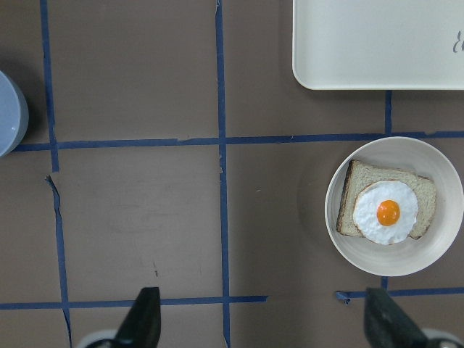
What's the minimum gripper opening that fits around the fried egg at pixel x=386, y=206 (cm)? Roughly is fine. About 9 cm.
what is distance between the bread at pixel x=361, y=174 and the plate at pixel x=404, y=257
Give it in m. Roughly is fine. About 0.14 m.
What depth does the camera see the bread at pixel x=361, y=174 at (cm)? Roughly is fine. About 47 cm.
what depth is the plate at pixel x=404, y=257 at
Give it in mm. About 492 mm.
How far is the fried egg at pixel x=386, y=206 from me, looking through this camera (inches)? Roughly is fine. About 18 in.
